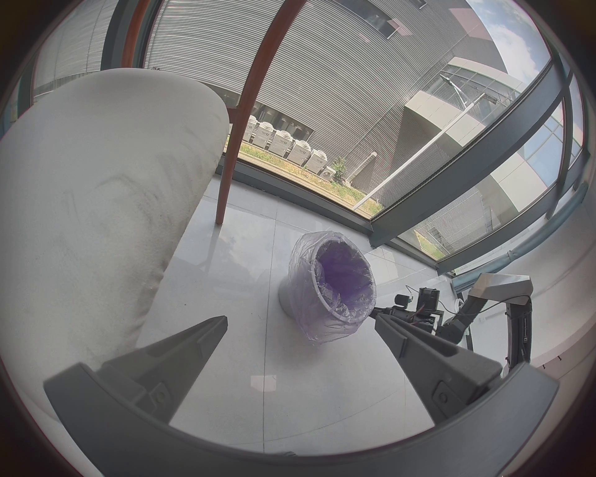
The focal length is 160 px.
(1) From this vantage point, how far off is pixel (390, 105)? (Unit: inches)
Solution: around 17 in
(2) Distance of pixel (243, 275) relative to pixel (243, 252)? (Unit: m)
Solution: around 0.08 m
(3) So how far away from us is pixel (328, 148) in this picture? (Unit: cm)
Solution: around 62 cm
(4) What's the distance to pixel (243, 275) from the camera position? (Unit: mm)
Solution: around 483 mm
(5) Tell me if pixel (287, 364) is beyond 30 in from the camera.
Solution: no
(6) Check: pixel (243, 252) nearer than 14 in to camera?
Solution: no
